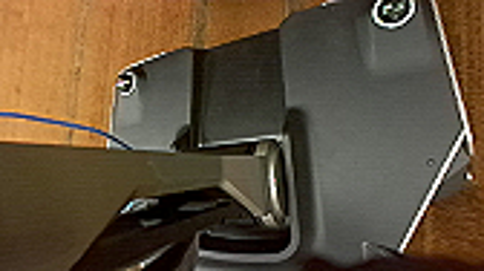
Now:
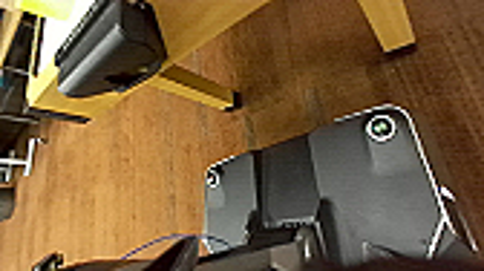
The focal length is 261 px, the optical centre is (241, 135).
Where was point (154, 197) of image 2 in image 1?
[50, 69]
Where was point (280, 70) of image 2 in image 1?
out of view
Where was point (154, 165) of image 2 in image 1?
[57, 27]
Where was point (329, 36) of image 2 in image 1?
out of view
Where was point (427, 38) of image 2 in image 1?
out of view
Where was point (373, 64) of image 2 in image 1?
out of view
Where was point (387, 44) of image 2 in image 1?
out of view
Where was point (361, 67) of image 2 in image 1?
out of view
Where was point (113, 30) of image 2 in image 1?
out of view
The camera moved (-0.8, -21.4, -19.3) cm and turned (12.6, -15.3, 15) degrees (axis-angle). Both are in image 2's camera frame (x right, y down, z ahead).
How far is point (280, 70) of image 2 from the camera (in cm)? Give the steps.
Same point in image 1: out of view, so can't triangulate
Depth ≈ 111.0 cm
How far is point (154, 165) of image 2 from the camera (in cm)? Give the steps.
Same point in image 1: (57, 27)
Lens distortion: small
Corrected for the turn = (57, 27) rotated by (-12.6, 15.3, -15) degrees = (141, 132)
Shift in y = 132 - 165 = -33 px
Pixels from centre = 132 - 135 = -3 px
Depth = (focal length · move down - pixels from centre · move ahead) / shift = (261 · (-21.4) - (-3) · (-19.3)) / (-33) = (-5585.4 - 57.9) / (-33) = -5643.3 / (-33) = 171.0 cm
